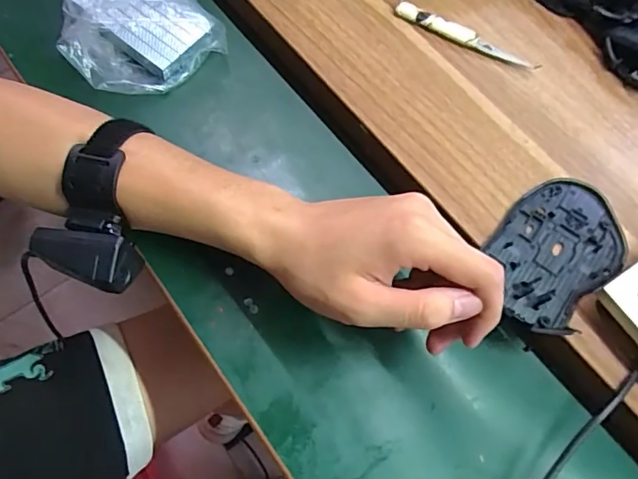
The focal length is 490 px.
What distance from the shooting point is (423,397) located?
1.061 ft

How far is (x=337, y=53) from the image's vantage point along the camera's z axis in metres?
0.383

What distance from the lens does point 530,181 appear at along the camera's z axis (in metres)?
0.364

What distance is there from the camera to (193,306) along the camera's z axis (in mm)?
322

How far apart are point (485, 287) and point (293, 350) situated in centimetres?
13.1

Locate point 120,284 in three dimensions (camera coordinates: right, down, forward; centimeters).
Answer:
(-12.2, 2.8, 29.2)

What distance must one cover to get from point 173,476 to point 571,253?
2.817 ft

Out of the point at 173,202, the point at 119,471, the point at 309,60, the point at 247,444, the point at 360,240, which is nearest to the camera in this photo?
the point at 360,240

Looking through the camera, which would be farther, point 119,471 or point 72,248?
point 119,471

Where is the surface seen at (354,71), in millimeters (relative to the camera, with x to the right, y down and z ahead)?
(26, -127, 378)

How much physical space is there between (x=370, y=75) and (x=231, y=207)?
170 mm

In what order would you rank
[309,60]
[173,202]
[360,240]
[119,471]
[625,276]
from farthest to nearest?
[119,471]
[309,60]
[625,276]
[173,202]
[360,240]

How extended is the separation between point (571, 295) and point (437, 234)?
13.6 centimetres

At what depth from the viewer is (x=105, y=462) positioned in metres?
0.432

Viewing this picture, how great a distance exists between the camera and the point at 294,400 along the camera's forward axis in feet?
1.031

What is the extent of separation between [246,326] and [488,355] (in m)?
0.161

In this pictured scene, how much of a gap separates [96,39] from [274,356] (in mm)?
282

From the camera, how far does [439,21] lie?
15.85 inches

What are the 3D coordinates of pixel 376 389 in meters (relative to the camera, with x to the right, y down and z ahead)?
(0.036, 0.096, 0.322)

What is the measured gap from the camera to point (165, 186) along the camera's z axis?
11.35 inches

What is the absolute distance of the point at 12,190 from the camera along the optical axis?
11.97 inches

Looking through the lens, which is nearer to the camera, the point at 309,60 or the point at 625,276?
the point at 625,276

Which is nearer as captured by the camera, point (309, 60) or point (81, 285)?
point (309, 60)
